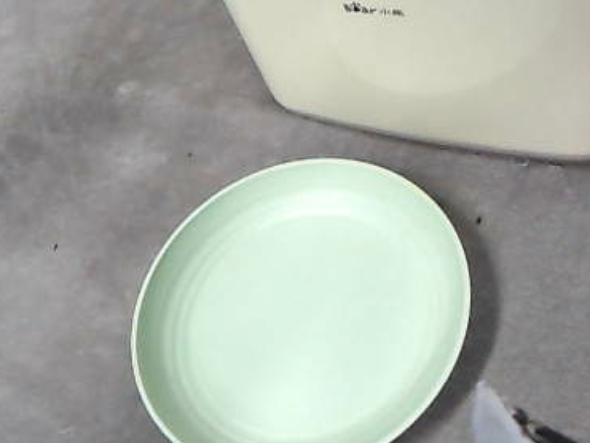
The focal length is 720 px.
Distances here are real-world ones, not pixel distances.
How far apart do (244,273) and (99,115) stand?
0.716 ft

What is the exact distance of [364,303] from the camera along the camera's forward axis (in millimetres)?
409

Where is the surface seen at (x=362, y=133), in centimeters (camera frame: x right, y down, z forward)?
(4.4, -5.7, 48.0)

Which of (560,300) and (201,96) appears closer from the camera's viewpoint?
(560,300)

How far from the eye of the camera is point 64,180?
551 millimetres

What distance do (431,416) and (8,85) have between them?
479 mm

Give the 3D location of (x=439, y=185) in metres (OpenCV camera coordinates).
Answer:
(0.085, -0.021, 0.440)

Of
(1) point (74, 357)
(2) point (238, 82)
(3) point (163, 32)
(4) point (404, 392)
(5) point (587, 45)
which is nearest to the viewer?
(5) point (587, 45)

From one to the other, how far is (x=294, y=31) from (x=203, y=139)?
0.465ft

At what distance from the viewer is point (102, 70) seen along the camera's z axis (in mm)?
606

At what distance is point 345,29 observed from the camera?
38.3 centimetres

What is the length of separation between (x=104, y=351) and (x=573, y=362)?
27.5 cm

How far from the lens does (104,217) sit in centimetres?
51.5

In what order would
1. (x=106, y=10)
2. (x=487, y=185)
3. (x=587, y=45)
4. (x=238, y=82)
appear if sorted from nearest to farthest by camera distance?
1. (x=587, y=45)
2. (x=487, y=185)
3. (x=238, y=82)
4. (x=106, y=10)

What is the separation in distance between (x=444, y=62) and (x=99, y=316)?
266mm

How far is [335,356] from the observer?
397mm

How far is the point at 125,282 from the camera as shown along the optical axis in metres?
0.477

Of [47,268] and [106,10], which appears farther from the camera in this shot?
[106,10]

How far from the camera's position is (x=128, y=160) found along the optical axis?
0.539m

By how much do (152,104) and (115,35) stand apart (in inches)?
4.02

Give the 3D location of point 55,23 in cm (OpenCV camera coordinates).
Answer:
(-22.1, -18.3, 66.6)

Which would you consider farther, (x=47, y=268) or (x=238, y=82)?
(x=238, y=82)

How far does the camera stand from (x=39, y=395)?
45.1 cm
